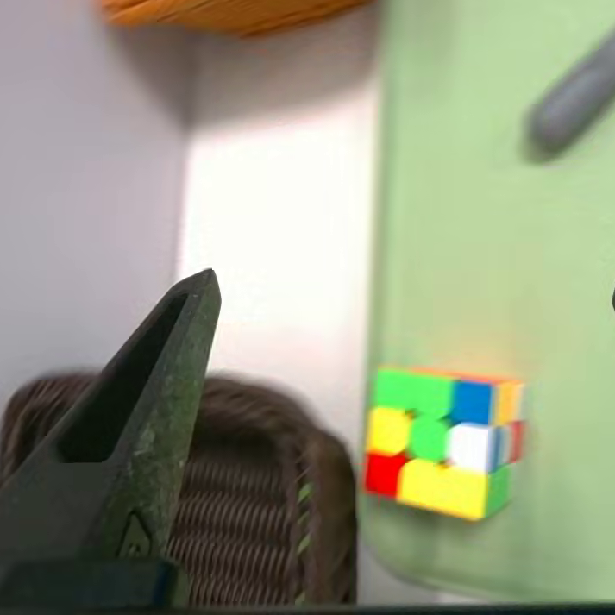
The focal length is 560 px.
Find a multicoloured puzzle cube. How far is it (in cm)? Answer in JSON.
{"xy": [444, 428], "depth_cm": 23.4}
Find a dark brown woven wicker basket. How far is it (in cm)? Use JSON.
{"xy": [260, 542], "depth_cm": 32.8}
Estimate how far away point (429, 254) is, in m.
0.308
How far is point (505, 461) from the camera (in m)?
0.245
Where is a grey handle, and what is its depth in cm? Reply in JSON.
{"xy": [574, 100], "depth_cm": 25.9}
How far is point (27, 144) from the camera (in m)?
0.301
